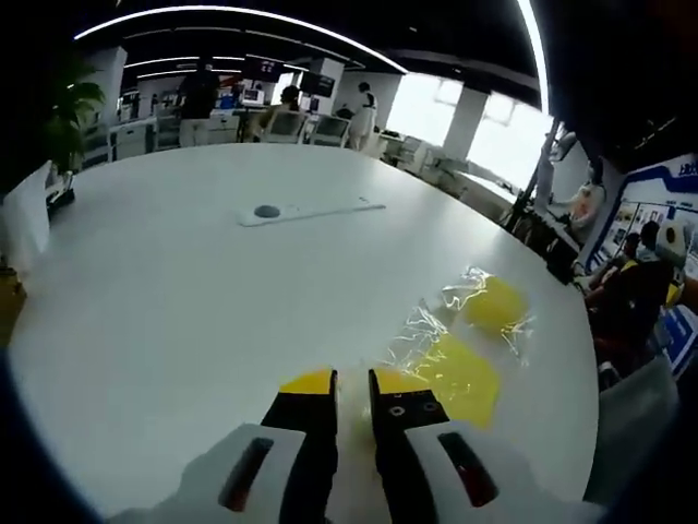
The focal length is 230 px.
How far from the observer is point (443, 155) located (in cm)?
427.6

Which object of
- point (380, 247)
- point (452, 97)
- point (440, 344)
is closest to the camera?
point (440, 344)

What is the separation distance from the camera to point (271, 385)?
135 millimetres

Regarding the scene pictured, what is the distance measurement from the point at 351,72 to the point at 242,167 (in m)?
7.110

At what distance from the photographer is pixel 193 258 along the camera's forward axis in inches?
8.14

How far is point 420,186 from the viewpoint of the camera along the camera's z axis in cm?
75.2

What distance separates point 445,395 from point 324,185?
0.464 metres

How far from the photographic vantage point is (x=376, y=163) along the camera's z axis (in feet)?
2.988

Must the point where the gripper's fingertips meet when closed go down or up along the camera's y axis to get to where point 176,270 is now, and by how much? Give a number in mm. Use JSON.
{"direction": "up", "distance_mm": 42}

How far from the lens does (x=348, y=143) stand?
3284 mm

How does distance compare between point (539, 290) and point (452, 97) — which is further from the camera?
point (452, 97)

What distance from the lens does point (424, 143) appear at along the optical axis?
14.574ft

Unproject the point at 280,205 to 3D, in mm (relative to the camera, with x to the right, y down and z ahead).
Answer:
(-118, -91, 352)

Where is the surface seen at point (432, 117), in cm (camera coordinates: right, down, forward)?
(178.3, -328.5, 426.7)

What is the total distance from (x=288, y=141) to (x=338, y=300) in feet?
8.284

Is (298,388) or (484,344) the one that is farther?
(484,344)

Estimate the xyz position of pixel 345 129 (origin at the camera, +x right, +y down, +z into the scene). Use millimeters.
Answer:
(-118, -1804, 2766)

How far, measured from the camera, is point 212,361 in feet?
0.435

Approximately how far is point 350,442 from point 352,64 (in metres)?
7.421

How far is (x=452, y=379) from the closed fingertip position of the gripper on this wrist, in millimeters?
73

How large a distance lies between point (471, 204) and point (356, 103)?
495.6 centimetres

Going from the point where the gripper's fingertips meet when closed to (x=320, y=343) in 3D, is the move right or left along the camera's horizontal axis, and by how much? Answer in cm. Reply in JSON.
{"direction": "left", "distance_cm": 2.5}

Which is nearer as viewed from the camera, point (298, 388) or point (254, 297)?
point (298, 388)

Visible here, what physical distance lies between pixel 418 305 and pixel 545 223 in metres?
0.720

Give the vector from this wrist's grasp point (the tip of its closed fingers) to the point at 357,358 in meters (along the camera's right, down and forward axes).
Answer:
(0.005, 0.026, 0.049)

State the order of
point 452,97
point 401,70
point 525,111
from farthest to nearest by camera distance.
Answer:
1. point 401,70
2. point 452,97
3. point 525,111

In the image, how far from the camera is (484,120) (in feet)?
11.604
